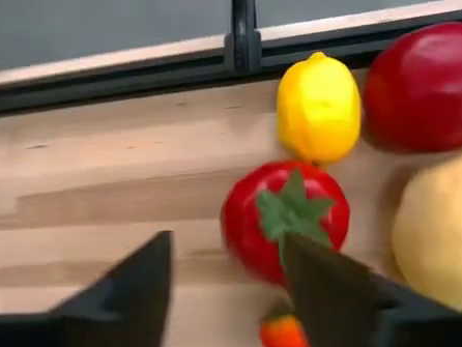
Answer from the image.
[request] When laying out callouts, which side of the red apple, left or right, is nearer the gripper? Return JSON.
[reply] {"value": "left"}
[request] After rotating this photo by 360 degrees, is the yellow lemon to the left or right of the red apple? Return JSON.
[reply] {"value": "left"}
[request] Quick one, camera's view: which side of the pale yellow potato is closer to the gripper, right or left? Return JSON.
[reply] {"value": "left"}
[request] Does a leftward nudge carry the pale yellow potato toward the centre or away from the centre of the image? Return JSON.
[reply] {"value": "toward the centre"}
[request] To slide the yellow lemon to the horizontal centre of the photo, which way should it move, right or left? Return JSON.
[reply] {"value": "left"}
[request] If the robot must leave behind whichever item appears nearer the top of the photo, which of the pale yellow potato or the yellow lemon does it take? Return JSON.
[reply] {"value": "the pale yellow potato"}
